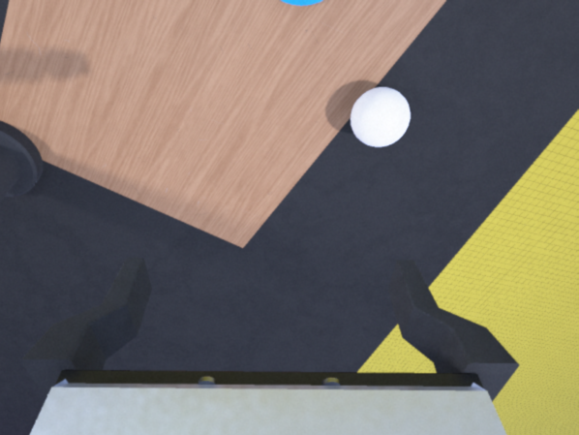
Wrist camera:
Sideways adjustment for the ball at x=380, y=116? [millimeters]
Right by 104 mm
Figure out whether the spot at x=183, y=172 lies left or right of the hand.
Left
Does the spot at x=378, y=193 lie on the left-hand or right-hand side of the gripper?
Right
